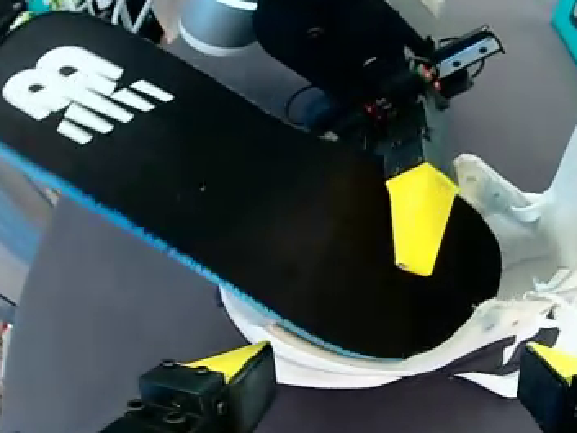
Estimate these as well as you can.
Operator: Which has more distance from the camera: the insole at (205,157) or the point at (566,54)?
Options: the point at (566,54) | the insole at (205,157)
Robot: the point at (566,54)
Operator: Work out which of the point at (419,285) and the point at (355,417) is closer to the camera.
Options: the point at (355,417) | the point at (419,285)
Robot: the point at (419,285)
Operator: does the point at (324,388) exceed 40 cm in distance from the camera
Options: Yes | No
Robot: No
Operator: What distance is the point at (317,358) from the camera at?
Options: 6.6 cm | 14.1 cm | 1.4 cm | 3.1 cm
Robot: 14.1 cm
